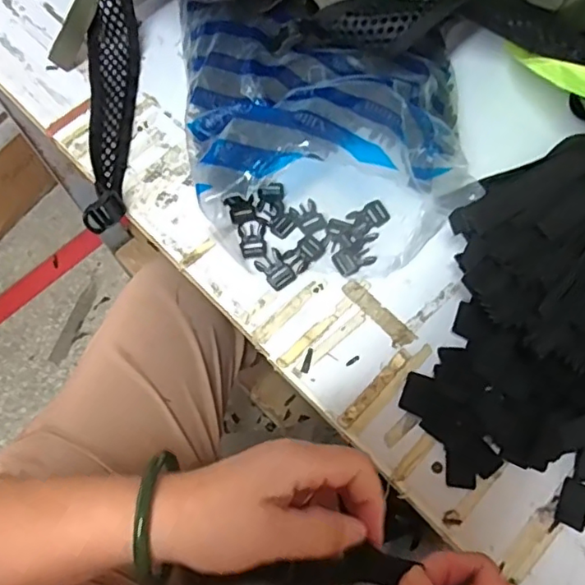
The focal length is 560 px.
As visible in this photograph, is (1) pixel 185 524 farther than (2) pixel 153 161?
No

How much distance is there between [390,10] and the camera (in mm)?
428

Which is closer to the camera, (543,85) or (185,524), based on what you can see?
(185,524)

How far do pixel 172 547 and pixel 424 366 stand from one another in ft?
0.742

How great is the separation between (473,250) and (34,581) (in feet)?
1.074

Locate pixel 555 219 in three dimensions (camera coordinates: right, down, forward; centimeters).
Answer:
(16.9, -4.7, 36.3)

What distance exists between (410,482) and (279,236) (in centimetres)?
21.5

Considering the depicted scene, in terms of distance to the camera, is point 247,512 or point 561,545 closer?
point 247,512

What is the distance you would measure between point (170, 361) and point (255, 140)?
9.02 inches

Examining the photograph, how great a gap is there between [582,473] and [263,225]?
11.81 inches

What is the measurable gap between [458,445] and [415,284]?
0.127 metres

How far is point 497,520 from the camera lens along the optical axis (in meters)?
0.384

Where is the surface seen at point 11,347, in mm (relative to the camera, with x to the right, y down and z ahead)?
(-595, 118, 1195)

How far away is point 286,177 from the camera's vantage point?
484 mm

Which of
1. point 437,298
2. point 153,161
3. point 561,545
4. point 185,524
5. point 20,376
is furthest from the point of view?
point 20,376

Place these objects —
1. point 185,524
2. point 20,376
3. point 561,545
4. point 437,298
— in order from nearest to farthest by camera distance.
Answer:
point 185,524 < point 561,545 < point 437,298 < point 20,376

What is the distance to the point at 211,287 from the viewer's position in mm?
453

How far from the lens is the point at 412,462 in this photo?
40.1cm

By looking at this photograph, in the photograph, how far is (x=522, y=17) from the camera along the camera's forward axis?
1.504ft

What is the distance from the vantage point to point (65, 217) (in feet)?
4.295

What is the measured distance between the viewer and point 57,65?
0.523 meters

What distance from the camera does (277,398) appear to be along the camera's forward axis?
0.970 m

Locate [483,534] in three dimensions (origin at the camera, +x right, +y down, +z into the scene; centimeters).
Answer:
(12.9, 16.3, 38.1)
